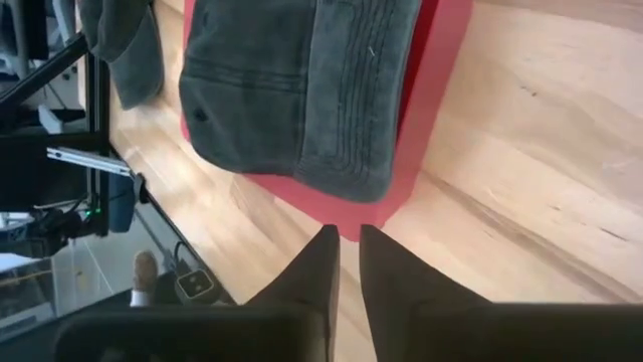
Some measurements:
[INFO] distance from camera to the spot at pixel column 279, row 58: 0.205 m
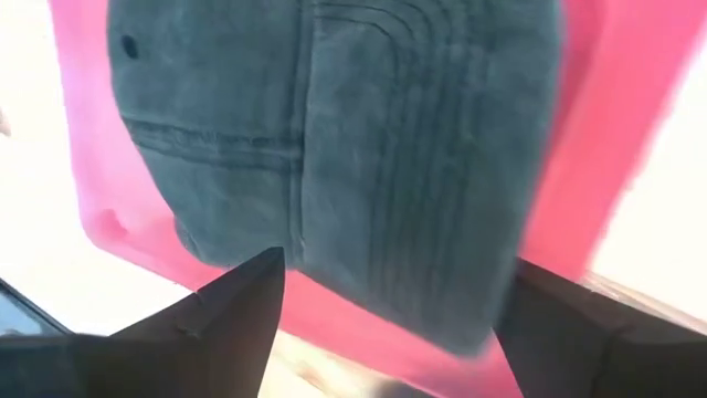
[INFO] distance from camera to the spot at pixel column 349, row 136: 0.108 m
